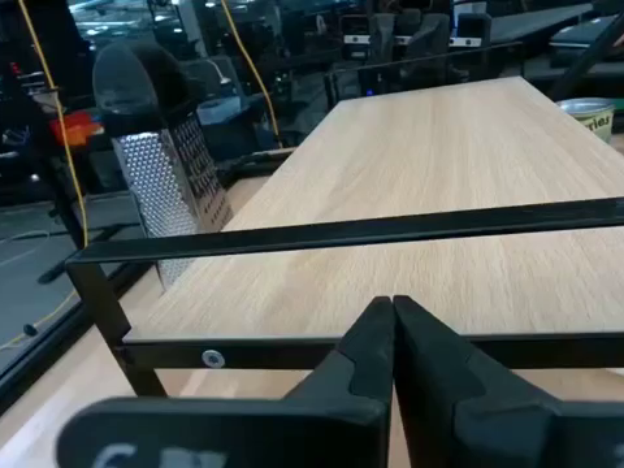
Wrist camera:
<question>Estimate depth: the point at (385, 152). I need it in millimeters.</question>
<answer>around 286 millimeters</answer>
<question>Give me the range from the camera to the point at (480, 43). I need it in millimeters.</question>
<answer>around 493 millimeters</answer>
<question>Camera-to-point at (462, 328) range? I need it in millimeters.</question>
<answer>around 115 millimeters</answer>
<question>Of the point at (538, 40) and the point at (437, 47), is the latter farther from the camera? Return a boolean.</question>
<answer>false</answer>
<question>what depth is the point at (170, 174) at
I need it in millimeters.</question>
<answer>around 402 millimeters</answer>
<question>the depth at the point at (33, 95)? I need it in millimeters.</question>
<answer>around 2342 millimeters</answer>
<question>Give the 3D distance separating the point at (437, 47) and the point at (33, 95). I need it in millimeters.</question>
<answer>around 2507 millimeters</answer>
